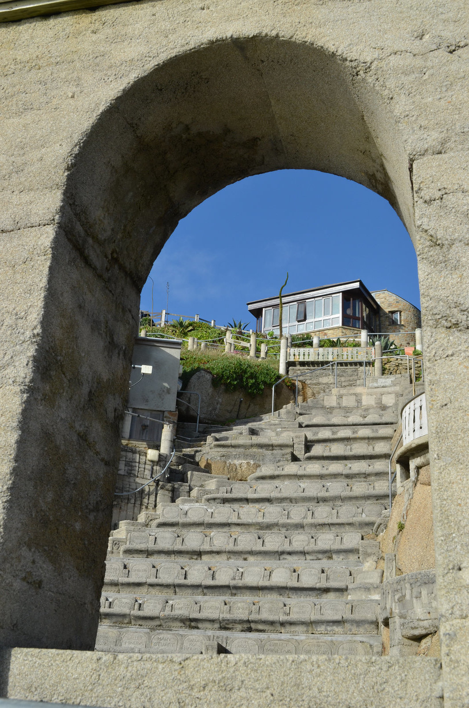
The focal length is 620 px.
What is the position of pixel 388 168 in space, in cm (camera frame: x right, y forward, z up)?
(71, 285, 85)

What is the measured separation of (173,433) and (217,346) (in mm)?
11898

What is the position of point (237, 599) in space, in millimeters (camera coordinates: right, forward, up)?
(43, 9359, -3696)

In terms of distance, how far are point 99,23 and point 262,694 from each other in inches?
115

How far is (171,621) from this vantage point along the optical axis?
29.3 ft

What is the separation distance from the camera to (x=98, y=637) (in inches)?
333

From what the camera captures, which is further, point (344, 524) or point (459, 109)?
point (344, 524)

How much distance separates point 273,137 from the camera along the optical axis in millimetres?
3254

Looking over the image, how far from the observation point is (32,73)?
3.01 metres

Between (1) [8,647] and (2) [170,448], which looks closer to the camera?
(1) [8,647]

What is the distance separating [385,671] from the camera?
1.73 metres

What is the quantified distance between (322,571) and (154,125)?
845cm

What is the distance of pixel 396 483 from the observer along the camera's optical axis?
12.1m

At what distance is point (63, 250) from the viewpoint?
267 centimetres

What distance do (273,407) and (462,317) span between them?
81.7 ft

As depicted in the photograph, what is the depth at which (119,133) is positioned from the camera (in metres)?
2.87

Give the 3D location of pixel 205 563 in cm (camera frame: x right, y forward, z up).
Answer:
(-49, 1077, -363)

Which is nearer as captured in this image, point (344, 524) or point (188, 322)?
point (344, 524)

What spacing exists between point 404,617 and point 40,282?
18.1 feet

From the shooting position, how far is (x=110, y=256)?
3109 millimetres

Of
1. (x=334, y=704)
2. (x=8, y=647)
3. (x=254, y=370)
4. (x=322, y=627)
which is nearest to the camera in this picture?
(x=334, y=704)

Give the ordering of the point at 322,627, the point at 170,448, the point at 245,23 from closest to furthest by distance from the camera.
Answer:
the point at 245,23
the point at 322,627
the point at 170,448

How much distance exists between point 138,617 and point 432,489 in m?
8.12
